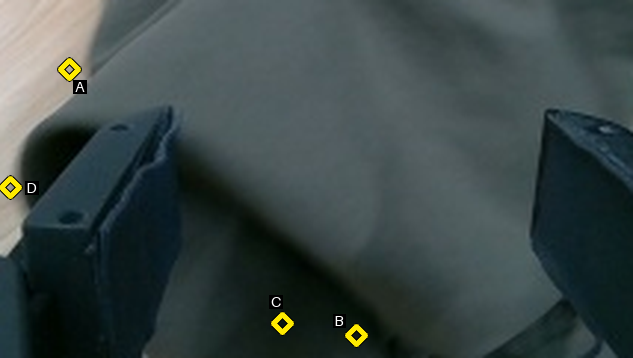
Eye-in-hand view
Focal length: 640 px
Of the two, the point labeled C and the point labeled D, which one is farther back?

point labeled D

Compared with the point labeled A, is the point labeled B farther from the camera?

no

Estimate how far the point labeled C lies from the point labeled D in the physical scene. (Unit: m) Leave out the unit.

0.117

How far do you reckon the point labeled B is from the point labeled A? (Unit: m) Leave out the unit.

0.162

